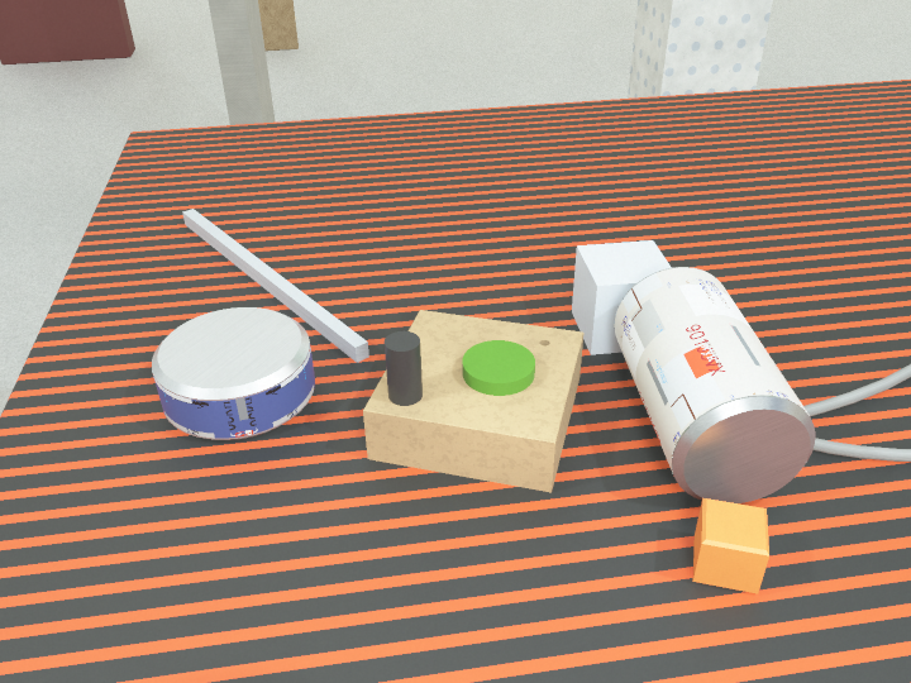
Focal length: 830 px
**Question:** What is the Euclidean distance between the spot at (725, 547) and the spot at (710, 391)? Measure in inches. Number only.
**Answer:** 2.7

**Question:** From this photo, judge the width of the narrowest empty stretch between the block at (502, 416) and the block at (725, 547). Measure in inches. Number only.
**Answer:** 2.7

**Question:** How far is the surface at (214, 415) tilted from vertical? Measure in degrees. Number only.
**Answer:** 0

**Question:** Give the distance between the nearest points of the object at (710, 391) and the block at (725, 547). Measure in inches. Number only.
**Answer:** 0.6

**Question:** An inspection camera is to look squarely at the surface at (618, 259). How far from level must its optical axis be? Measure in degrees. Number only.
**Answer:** 90

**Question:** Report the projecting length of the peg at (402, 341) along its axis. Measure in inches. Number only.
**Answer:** 1.3

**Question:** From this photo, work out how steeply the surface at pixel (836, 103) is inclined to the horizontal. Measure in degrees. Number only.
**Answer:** 0

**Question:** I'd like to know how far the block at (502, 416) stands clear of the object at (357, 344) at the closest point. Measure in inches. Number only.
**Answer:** 1.2

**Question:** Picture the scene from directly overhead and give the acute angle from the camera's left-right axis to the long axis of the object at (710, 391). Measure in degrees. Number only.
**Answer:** 86

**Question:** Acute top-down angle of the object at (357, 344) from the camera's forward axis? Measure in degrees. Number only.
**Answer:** 39

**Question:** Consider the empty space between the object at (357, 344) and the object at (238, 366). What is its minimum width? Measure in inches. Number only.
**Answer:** 1.0

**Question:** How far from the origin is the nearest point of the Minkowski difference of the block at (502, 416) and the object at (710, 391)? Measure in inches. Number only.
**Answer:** 0.8

